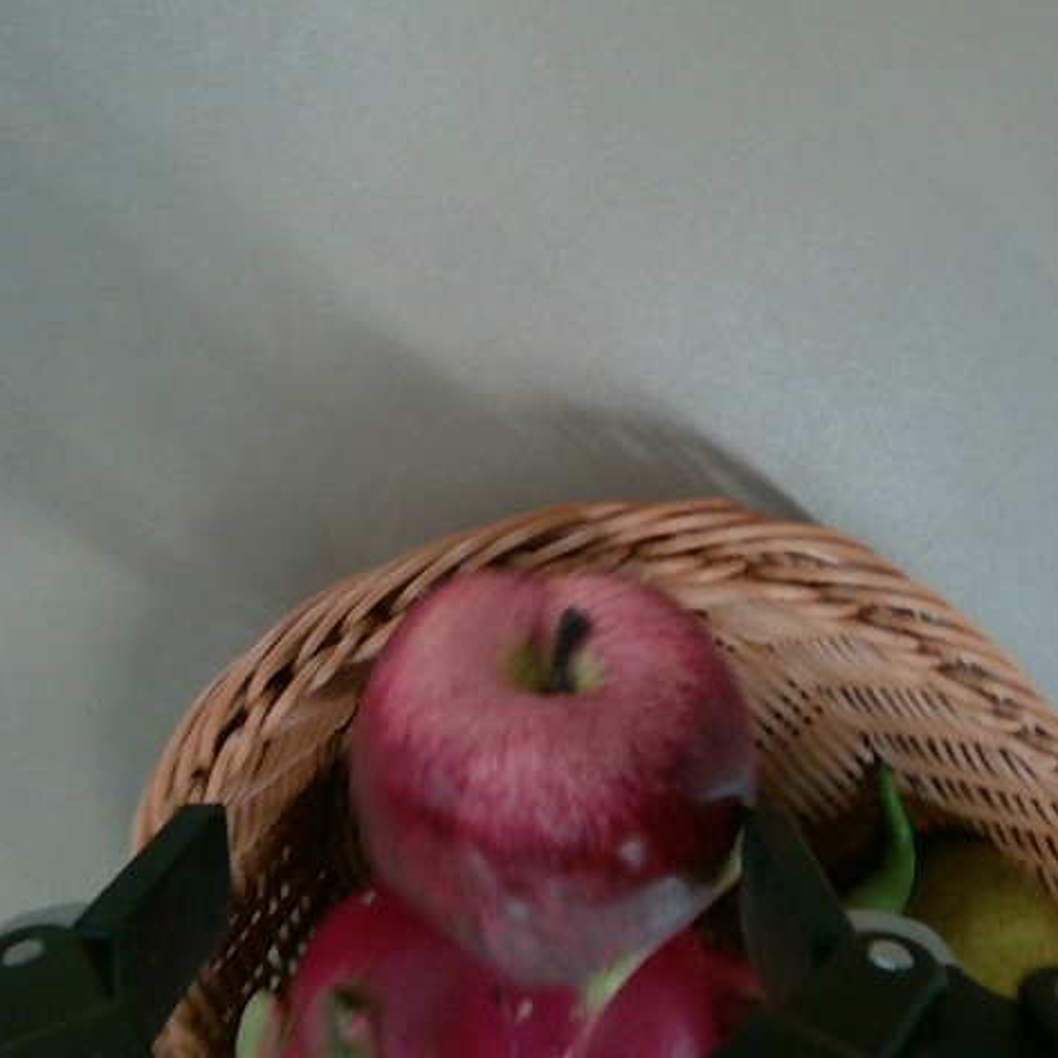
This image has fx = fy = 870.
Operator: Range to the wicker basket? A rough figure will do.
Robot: roughly 22cm
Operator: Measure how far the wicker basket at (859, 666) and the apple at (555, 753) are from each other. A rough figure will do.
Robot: roughly 12cm
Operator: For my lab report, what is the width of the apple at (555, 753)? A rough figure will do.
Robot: roughly 7cm
